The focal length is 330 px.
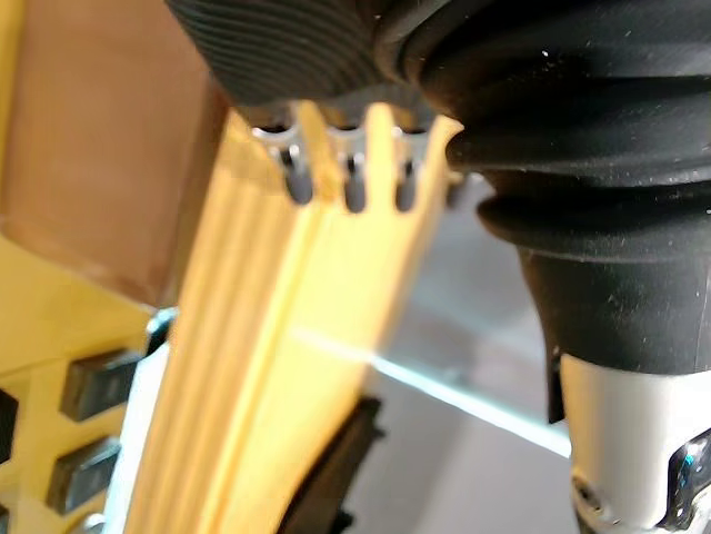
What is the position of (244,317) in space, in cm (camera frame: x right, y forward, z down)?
(-6.4, 17.6, 2.1)

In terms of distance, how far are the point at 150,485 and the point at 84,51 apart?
0.43 m

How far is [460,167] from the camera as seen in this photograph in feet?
0.25

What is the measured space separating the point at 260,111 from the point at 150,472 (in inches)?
9.19

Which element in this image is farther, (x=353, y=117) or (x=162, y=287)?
(x=162, y=287)

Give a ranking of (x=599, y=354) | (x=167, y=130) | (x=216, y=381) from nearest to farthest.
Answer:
(x=599, y=354) < (x=216, y=381) < (x=167, y=130)

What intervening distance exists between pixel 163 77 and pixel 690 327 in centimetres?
43.1

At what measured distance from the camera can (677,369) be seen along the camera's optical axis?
67 millimetres

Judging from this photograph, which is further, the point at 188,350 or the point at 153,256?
the point at 153,256

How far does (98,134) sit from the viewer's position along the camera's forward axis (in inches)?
14.26

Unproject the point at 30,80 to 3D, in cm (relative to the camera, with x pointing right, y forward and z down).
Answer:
(-38.6, 37.6, -22.7)

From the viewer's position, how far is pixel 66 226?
392mm

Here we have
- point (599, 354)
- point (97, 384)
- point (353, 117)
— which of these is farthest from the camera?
point (97, 384)

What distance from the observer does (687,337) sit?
65 mm

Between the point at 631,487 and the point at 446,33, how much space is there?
111 mm

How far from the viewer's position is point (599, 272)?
0.217 feet

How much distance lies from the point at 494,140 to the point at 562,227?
0.02m

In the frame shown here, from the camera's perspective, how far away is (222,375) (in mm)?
186

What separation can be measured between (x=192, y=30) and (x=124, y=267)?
382mm

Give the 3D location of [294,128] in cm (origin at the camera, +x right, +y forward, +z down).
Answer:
(-2.4, 11.3, -5.0)

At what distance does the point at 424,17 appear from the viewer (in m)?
0.06

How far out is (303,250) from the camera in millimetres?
176

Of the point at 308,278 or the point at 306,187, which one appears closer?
the point at 306,187
